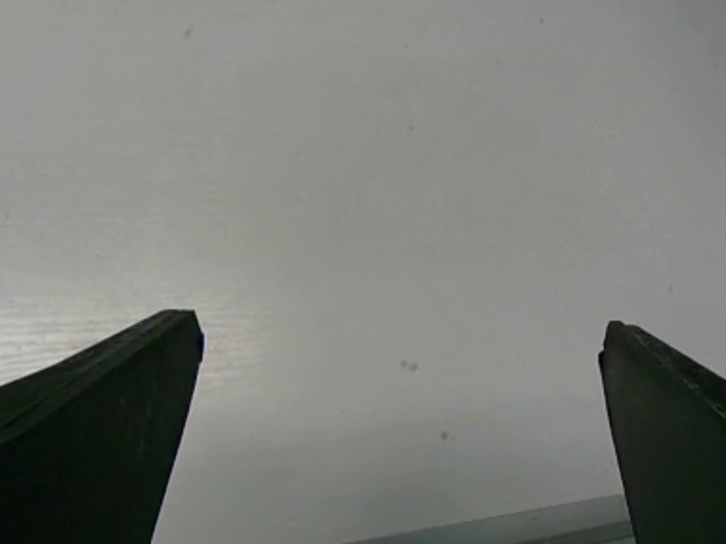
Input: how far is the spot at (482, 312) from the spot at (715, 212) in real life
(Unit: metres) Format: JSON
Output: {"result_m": 0.164}
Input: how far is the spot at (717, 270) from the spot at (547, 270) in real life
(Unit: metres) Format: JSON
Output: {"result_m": 0.111}
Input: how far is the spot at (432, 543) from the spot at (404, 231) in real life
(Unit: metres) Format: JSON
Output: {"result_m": 0.161}
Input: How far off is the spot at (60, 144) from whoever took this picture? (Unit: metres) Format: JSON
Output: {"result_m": 0.381}
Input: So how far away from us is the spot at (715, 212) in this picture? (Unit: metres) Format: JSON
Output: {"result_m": 0.439}
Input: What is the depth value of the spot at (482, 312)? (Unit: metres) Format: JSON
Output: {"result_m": 0.404}
